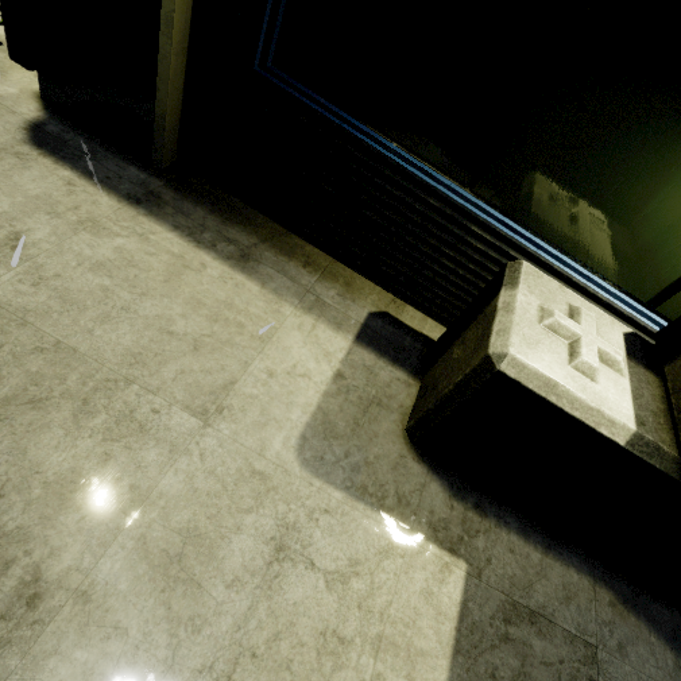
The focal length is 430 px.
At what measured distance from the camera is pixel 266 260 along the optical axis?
317 cm

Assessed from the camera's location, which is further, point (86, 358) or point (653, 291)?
point (653, 291)

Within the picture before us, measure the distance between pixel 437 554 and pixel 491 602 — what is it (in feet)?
1.23

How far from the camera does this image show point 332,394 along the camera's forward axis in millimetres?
2685

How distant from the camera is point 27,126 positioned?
10.1ft

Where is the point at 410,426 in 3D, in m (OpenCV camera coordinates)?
(0.43, 0.53, 2.61)

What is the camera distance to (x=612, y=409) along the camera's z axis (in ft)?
6.60

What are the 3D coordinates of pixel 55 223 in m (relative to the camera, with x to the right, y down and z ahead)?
(-1.68, -0.70, 2.70)

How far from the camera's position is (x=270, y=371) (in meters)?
2.62

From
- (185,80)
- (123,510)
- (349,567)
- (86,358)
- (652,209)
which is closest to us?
(123,510)

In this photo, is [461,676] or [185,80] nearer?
[461,676]

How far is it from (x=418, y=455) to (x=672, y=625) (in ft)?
6.39

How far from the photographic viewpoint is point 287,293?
305 cm

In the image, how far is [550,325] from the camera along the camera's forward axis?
2207 millimetres

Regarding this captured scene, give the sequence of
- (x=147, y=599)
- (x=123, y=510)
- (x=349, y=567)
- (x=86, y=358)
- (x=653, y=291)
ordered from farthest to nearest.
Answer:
(x=653, y=291) → (x=86, y=358) → (x=349, y=567) → (x=123, y=510) → (x=147, y=599)

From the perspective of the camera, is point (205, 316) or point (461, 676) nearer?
point (461, 676)

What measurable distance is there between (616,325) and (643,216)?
69 centimetres

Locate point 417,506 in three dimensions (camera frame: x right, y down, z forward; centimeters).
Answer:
(45, 95, 244)

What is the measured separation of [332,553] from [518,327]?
1.46 metres

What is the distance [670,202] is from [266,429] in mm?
2680

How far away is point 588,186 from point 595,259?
0.51 meters

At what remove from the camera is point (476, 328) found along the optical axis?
2.42 metres

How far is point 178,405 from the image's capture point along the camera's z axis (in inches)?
90.7
